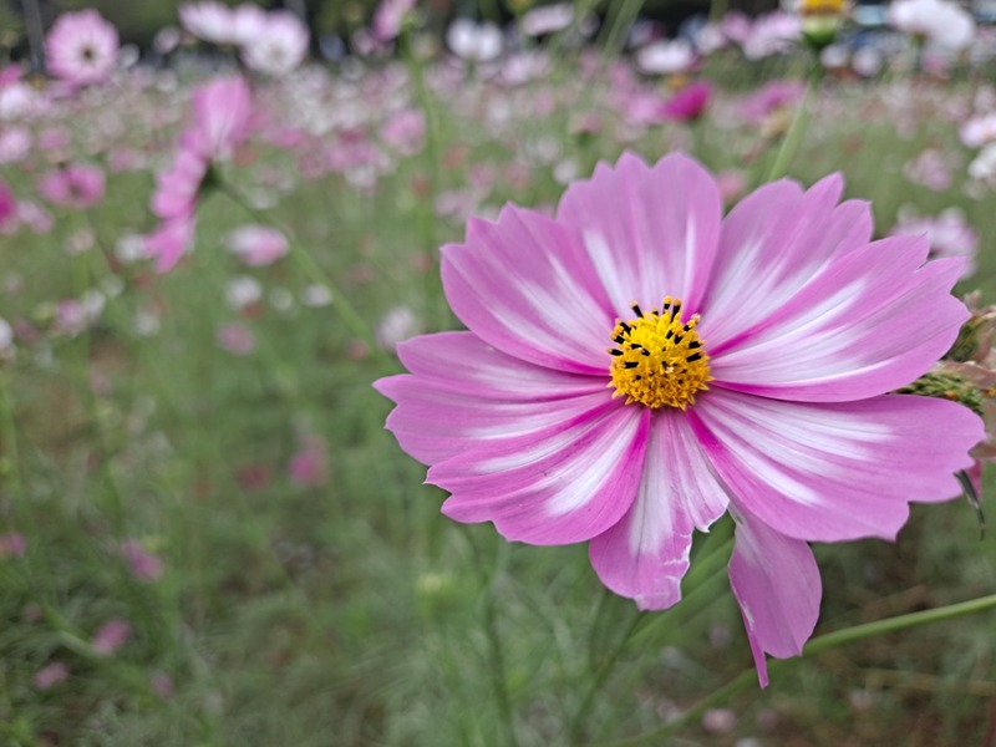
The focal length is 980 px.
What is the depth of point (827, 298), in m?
0.122
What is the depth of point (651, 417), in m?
0.127
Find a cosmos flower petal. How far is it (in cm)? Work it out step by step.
Position in the image: (834, 460)
Edges: (707, 455), (971, 462)
Size in the image = sqrt((971 - 707)^2 + (462 - 455)^2) = 264 px
Physical size ≈ 3.0 cm
Depth = focal length * physical size / size in the image = 980 * 3.0 / 264 = 11.1 cm
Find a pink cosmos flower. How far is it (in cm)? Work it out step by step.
Position in the image: (689, 384)
Edges: (385, 379), (977, 418)
Size in the image = sqrt((977 - 385)^2 + (418 - 379)^2) = 593 px
Physical size ≈ 7.4 cm
Depth = focal length * physical size / size in the image = 980 * 7.4 / 593 = 12.2 cm
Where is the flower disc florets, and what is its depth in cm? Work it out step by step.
Position in the image: (659, 357)
Edges: (636, 304), (669, 406)
Size in the image = sqrt((669 - 636)^2 + (406 - 304)^2) = 107 px
Physical size ≈ 1.4 cm
Depth = focal length * physical size / size in the image = 980 * 1.4 / 107 = 12.8 cm
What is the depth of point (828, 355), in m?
0.121
